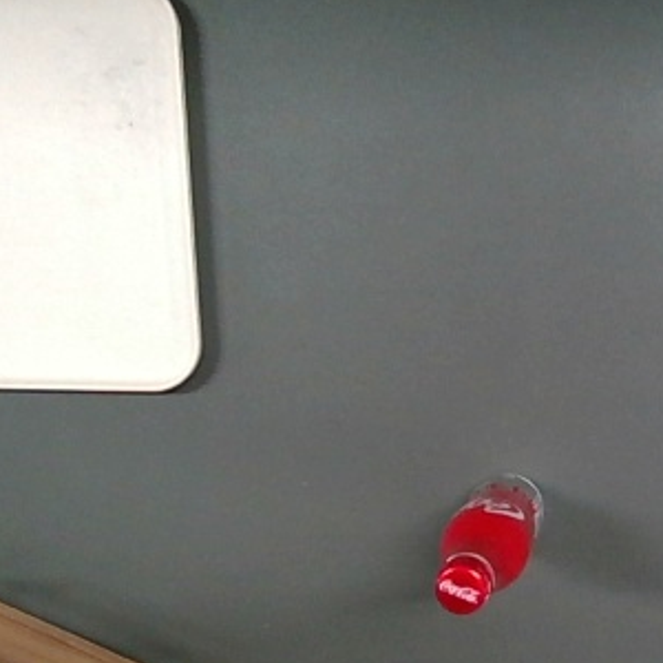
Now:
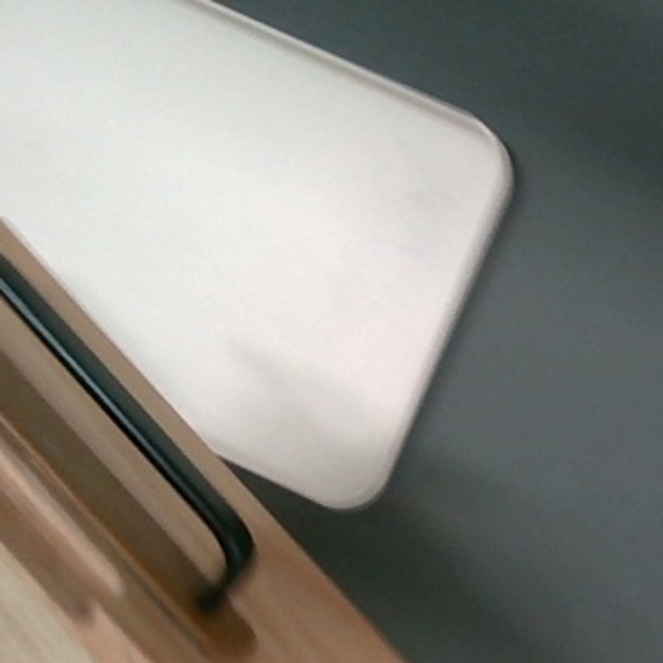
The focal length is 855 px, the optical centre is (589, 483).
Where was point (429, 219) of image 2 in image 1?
[129, 87]
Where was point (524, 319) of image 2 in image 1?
[254, 140]
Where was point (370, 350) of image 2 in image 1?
[133, 232]
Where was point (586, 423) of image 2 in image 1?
[352, 211]
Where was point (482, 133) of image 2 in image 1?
out of view
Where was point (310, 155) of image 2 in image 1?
out of view
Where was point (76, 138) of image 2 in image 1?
out of view
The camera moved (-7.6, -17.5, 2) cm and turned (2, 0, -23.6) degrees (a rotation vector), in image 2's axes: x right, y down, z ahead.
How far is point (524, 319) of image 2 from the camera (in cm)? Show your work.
Same point in image 1: (254, 140)
Lens distortion: small
Corrected for the turn = (254, 140) rotated by (-2, 0, 23.6) degrees = (416, 70)
Disparity in y = 70 - 319 = -249 px
Pixels from centre = 70 - 483 = -413 px
Depth = (focal length * move down - pixels from centre * move ahead) / disparity = (855 * (-17.5) - (-413) * 2) / (-249) = (-14962.5 - (-826)) / (-249) = -14136.5 / (-249) = 56.8 cm
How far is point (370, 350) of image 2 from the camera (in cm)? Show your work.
Same point in image 1: (133, 232)
Lens distortion: small
Corrected for the turn = (133, 232) rotated by (-2, 0, 23.6) degrees = (270, 105)
Disparity in y = 105 - 350 = -245 px
Pixels from centre = 105 - 483 = -378 px
Depth = (focal length * move down - pixels from centre * move ahead) / disparity = (855 * (-17.5) - (-378) * 2) / (-245) = (-14962.5 - (-756)) / (-245) = -14206.5 / (-245) = 58.0 cm
